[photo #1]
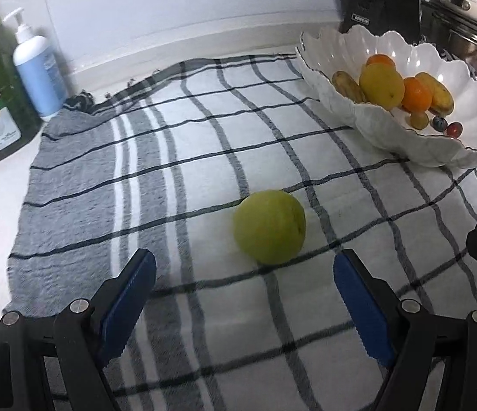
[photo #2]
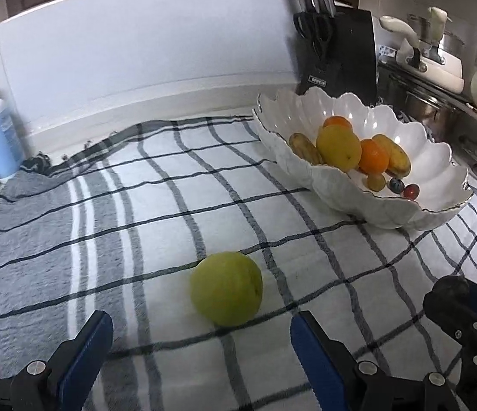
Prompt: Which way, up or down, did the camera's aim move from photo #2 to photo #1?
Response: down

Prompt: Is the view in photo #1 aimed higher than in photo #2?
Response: no

